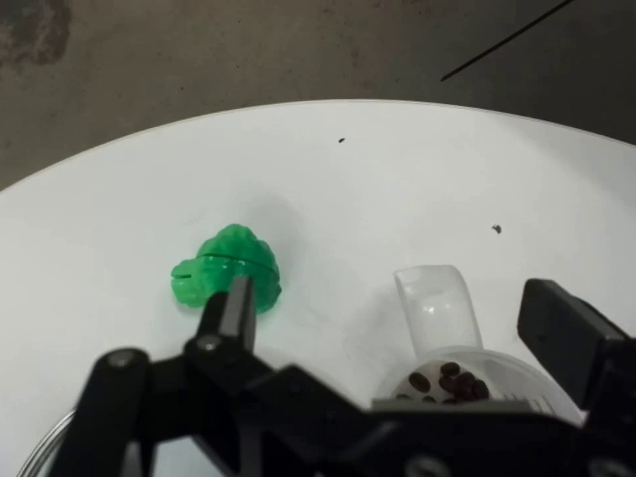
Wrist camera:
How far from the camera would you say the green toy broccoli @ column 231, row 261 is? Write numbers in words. Twenty-five centimetres.
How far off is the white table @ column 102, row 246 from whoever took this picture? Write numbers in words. Thirty-two centimetres.
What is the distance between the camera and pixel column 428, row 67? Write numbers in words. One hundred four centimetres.
